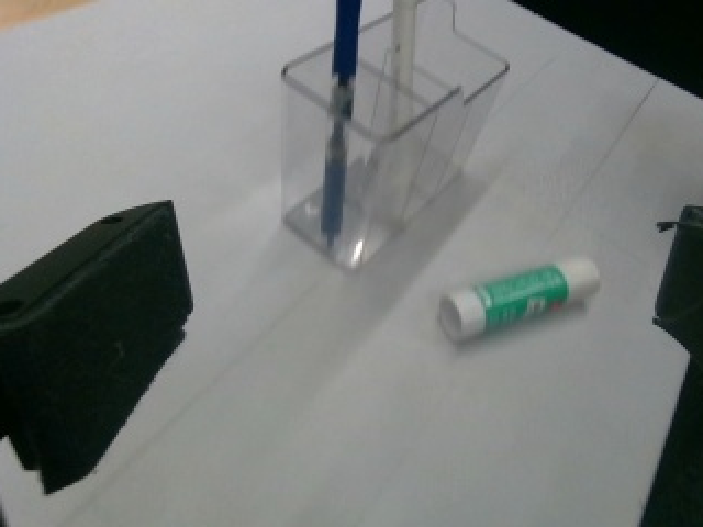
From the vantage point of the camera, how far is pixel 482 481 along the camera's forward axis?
219 millimetres

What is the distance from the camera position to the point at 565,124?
0.391 m

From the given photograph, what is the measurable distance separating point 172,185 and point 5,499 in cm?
17.4

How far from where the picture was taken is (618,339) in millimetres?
274

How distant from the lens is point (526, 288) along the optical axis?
0.839 ft

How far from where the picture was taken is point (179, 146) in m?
0.317

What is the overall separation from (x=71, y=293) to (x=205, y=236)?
222 millimetres

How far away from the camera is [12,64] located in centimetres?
33.9

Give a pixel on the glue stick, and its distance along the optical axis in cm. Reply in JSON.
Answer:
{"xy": [519, 299], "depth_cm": 25.2}

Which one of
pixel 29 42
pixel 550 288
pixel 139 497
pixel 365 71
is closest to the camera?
pixel 139 497

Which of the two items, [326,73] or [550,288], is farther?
[550,288]

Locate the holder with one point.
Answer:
(392,132)

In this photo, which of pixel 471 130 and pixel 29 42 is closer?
pixel 471 130

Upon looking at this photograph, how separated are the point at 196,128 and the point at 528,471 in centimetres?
28.9

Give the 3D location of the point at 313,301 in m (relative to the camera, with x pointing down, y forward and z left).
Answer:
(0.021, 0.264, 0.020)

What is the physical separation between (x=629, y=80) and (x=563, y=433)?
380 mm

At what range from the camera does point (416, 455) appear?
22.3cm

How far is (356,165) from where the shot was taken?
0.213 metres

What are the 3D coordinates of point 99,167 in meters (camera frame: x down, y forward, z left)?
(-0.057, 0.298, 0.150)
